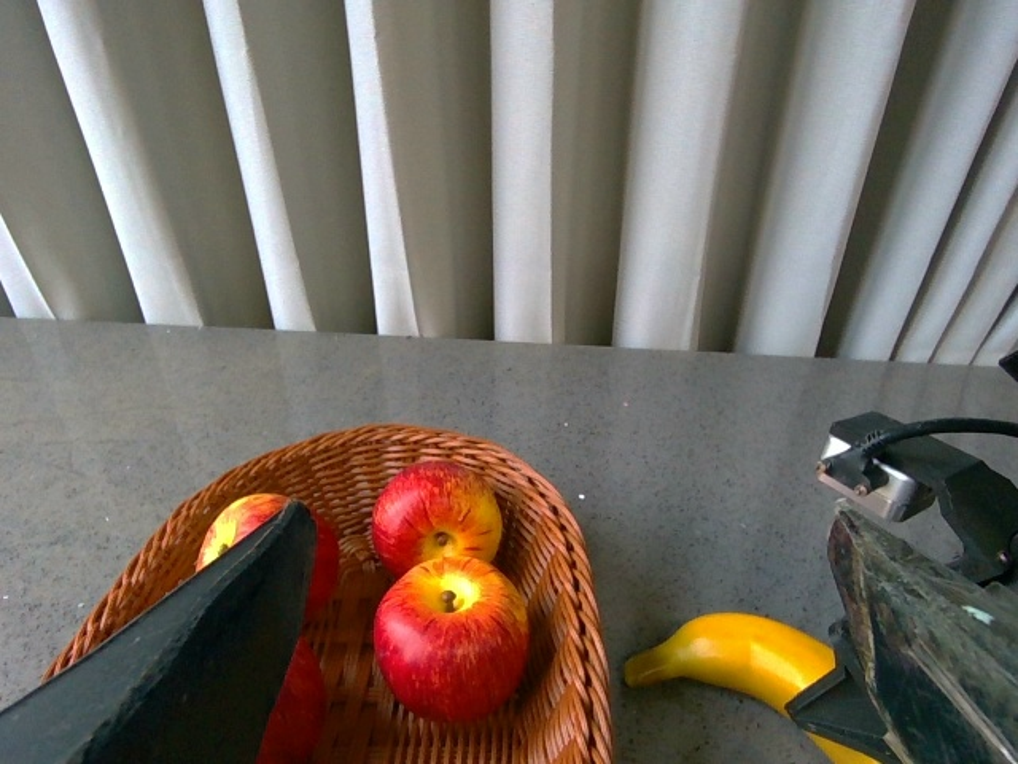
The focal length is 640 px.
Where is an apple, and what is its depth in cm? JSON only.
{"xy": [450, 621], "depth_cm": 27.3}
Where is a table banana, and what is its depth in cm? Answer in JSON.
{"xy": [748, 653], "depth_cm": 32.8}
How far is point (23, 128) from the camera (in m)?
0.634
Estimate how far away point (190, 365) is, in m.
0.660
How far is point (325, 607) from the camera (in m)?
0.364
